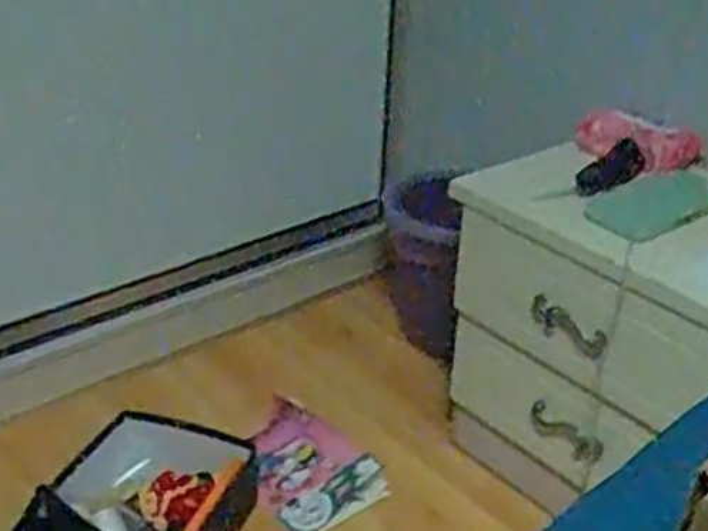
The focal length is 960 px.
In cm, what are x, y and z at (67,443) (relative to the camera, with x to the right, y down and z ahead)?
(-43.8, 27.2, 147.9)

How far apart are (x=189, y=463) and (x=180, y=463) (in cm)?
1.2

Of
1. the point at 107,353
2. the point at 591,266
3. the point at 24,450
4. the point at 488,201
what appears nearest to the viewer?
the point at 591,266

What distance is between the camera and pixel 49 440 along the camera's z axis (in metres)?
1.49

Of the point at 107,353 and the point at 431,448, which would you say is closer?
the point at 431,448

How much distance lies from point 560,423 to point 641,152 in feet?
1.28

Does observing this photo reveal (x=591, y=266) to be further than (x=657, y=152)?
No

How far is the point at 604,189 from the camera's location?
1273 millimetres

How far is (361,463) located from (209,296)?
0.45 m

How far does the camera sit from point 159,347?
1.67m

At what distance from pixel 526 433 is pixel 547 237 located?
0.952ft

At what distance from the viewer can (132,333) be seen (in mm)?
1644

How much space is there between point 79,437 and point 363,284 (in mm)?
622

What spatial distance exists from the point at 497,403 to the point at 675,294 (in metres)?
0.34

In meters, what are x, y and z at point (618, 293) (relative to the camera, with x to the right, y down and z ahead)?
(0.316, 0.033, 1.134)

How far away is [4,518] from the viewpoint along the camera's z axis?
57.88 inches

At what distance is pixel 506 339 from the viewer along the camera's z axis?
4.304 ft

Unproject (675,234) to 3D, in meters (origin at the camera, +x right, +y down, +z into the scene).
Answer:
(0.405, -0.039, 1.196)

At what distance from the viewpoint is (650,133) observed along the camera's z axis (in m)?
1.36

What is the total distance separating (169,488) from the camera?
134.8 cm

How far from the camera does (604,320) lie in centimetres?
116.3

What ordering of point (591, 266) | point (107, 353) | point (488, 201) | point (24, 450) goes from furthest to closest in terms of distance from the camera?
point (107, 353) → point (24, 450) → point (488, 201) → point (591, 266)

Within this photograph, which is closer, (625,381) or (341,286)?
(625,381)
